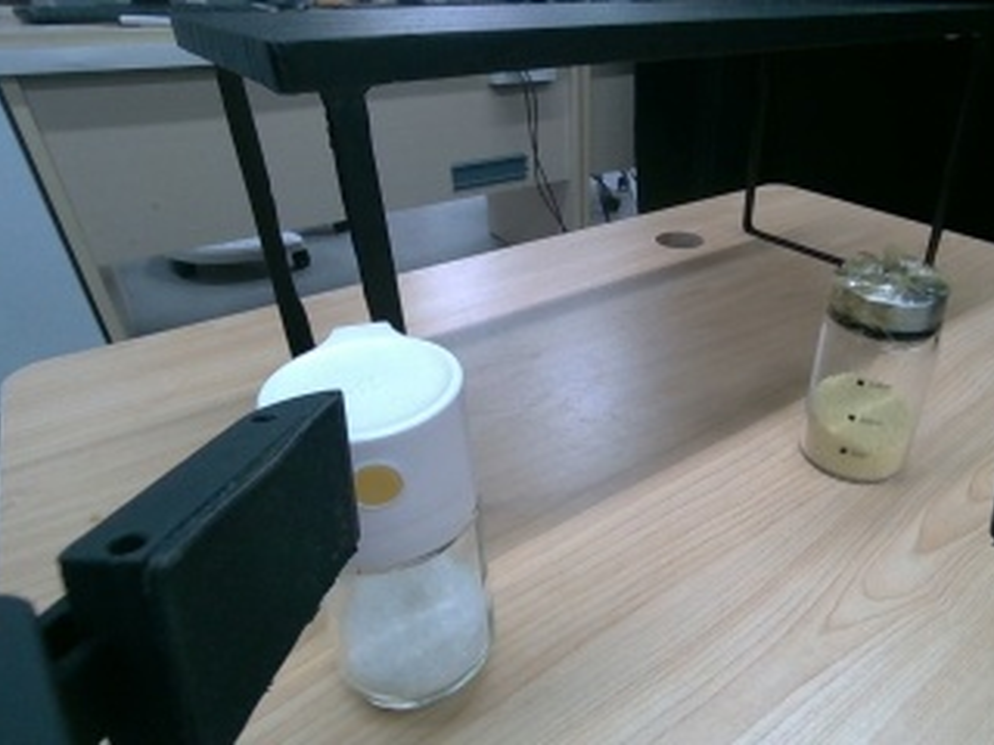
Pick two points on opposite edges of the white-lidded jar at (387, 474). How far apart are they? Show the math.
True span ≈ 15.8 cm
Edge pixels: (342, 327), (454, 689)
Apparent span = √((454 - 342)² + (689 - 327)²) = 379 px
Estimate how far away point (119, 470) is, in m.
0.422
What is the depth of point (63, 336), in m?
1.416
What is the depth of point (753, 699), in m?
0.288
